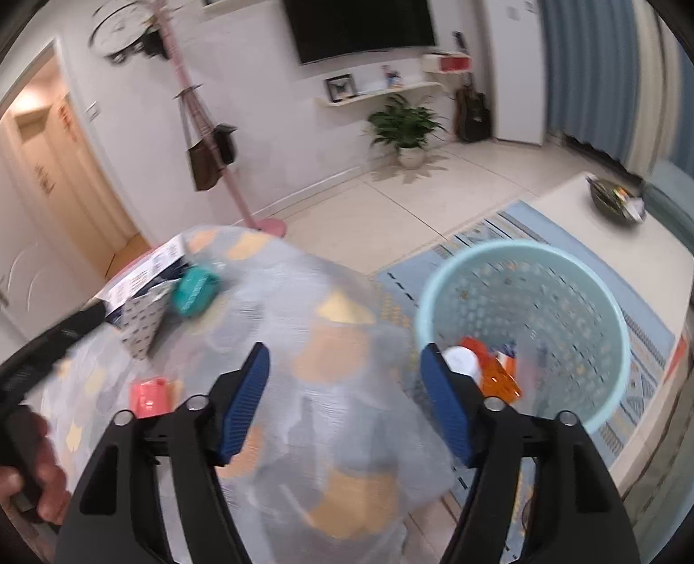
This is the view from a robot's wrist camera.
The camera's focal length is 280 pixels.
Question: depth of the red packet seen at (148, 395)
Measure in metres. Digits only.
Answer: 0.165

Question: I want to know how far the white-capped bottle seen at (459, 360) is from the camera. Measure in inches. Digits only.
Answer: 9.9

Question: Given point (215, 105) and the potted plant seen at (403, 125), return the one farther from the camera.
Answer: potted plant seen at (403, 125)

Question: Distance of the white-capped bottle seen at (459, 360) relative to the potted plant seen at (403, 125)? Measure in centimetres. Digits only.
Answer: 170.9

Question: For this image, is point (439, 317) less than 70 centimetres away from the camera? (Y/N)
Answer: Y

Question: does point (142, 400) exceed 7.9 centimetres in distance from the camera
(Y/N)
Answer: Y

